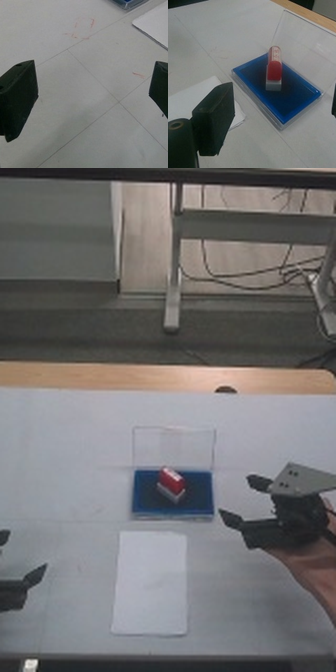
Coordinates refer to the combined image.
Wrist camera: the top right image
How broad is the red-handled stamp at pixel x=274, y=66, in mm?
20

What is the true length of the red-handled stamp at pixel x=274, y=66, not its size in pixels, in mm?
66

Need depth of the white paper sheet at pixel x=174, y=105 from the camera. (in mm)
231

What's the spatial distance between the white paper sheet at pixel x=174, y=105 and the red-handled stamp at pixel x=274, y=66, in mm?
164

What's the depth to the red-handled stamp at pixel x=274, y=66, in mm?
207

